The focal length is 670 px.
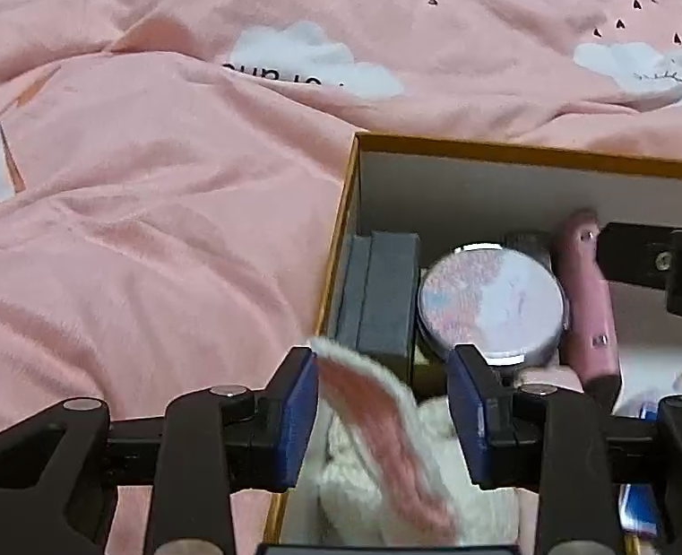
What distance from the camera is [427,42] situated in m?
0.54

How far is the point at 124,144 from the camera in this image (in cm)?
39.1

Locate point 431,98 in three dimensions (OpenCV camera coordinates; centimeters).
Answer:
(6.9, -13.7, 49.8)

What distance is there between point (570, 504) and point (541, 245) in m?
0.29

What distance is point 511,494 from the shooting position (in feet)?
0.75

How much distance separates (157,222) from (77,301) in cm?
8.5

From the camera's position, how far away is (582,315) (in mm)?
297

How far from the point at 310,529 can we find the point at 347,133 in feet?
0.93

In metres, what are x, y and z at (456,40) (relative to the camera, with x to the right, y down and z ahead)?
(0.099, -0.203, 0.545)

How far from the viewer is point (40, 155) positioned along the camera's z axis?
0.40 metres

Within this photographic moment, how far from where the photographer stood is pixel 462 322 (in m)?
0.30

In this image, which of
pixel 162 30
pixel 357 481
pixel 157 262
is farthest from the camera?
pixel 162 30

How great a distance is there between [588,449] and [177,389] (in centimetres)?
21.5

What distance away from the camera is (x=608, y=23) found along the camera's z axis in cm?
65.1

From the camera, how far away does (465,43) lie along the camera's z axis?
1.785 ft

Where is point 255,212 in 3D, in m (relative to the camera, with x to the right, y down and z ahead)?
(-0.047, -0.035, 0.368)

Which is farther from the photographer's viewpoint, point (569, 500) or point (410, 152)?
point (410, 152)

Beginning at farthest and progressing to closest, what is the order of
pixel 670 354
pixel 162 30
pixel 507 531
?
1. pixel 162 30
2. pixel 670 354
3. pixel 507 531

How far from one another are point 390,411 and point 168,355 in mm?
109

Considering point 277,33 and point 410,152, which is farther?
point 277,33

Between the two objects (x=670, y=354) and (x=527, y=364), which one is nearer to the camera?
(x=527, y=364)

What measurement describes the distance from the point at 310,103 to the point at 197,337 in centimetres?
24.7

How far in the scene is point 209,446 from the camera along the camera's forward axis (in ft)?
0.30
